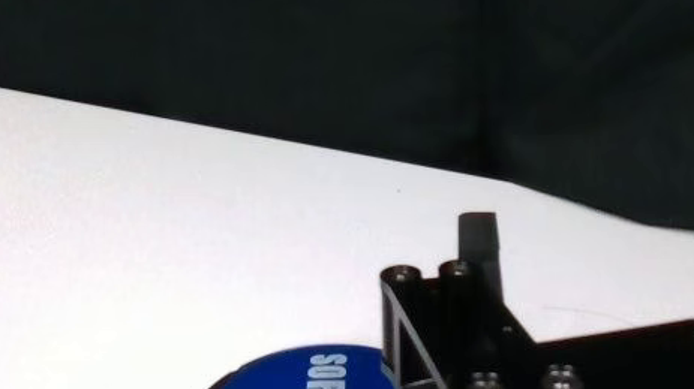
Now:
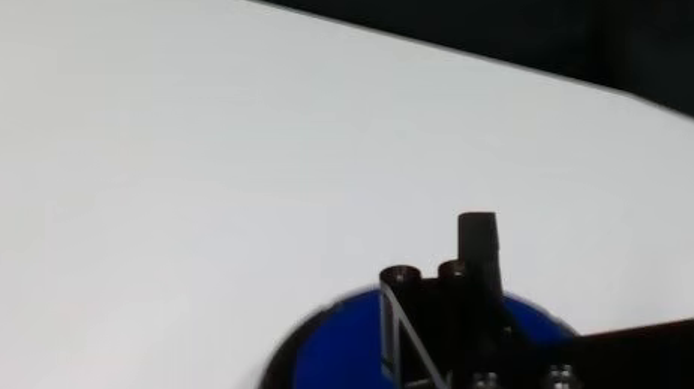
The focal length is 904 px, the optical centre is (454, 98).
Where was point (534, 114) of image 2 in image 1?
[425, 206]
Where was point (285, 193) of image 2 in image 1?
[201, 290]
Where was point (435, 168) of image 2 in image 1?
[336, 258]
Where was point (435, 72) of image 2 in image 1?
[339, 175]
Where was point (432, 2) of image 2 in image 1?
[334, 113]
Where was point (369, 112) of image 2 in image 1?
[278, 214]
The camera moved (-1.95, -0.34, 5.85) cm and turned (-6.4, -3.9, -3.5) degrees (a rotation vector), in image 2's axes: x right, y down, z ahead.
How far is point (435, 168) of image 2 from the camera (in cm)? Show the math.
Same point in image 1: (336, 258)
Lens distortion: small
With the camera's turn undone = (336, 258) rotated by (6.4, 3.9, 3.5) degrees = (393, 149)
Disparity in x = 393 − 435 = -42 px
Pixels from centre = 393 − 454 = -61 px
Depth = (focal length × move right − pixels from centre × move ahead) / disparity = (904 × (-1.95) − (-61) × 5.85) / (-42) = (-1762.8 − (-356.85)) / (-42) = -1405.95 / (-42) = 33.5 cm
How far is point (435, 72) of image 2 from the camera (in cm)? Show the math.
Same point in image 1: (339, 175)
Lens distortion: small
With the camera's turn undone = (339, 175) rotated by (6.4, 3.9, 3.5) degrees = (400, 68)
Disparity in x = 400 − 435 = -35 px
Pixels from centre = 400 − 454 = -54 px
Depth = (focal length × move right − pixels from centre × move ahead) / disparity = (904 × (-1.95) − (-54) × 5.85) / (-35) = (-1762.8 − (-315.9)) / (-35) = -1446.9 / (-35) = 41.3 cm
